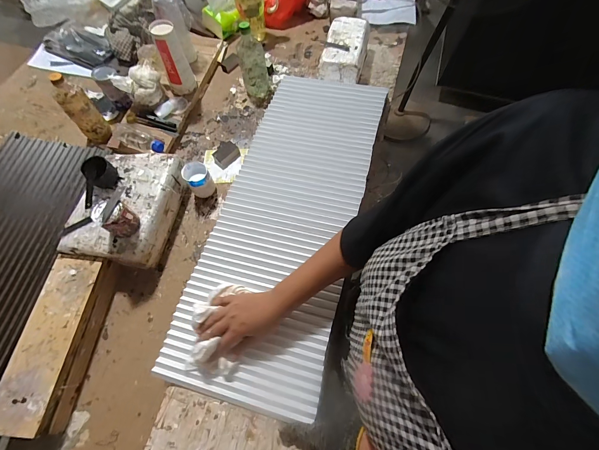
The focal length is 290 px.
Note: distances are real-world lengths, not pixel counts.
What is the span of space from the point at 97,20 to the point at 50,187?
680 mm

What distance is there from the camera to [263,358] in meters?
0.49

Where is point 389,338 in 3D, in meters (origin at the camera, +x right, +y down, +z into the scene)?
(0.080, 0.101, 0.257)

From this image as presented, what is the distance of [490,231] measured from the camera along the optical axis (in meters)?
0.23

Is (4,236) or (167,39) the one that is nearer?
(4,236)

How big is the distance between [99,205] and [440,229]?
607 millimetres

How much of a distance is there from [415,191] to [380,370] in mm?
192

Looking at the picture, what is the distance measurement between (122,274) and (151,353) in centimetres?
19.4

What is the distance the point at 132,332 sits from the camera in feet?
2.04

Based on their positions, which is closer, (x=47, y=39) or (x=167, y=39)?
(x=167, y=39)

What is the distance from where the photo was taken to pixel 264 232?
598mm

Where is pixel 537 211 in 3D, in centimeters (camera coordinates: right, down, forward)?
(16.5, -1.0, 20.0)

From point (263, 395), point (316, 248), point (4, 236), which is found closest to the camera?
point (263, 395)

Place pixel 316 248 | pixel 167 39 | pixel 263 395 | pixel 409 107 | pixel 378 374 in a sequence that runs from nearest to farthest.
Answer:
pixel 378 374 < pixel 263 395 < pixel 316 248 < pixel 167 39 < pixel 409 107

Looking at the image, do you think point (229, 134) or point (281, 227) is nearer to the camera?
point (281, 227)

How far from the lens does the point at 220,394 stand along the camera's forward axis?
48.0 centimetres

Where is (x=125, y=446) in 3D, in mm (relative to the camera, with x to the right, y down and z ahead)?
(-320, 408, 531)

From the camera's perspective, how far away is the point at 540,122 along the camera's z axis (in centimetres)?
21.7

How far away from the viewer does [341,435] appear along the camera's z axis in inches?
15.29

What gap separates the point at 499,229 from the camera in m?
0.22

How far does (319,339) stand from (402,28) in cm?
101.8

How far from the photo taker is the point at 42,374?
527mm

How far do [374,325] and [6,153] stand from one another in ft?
3.10
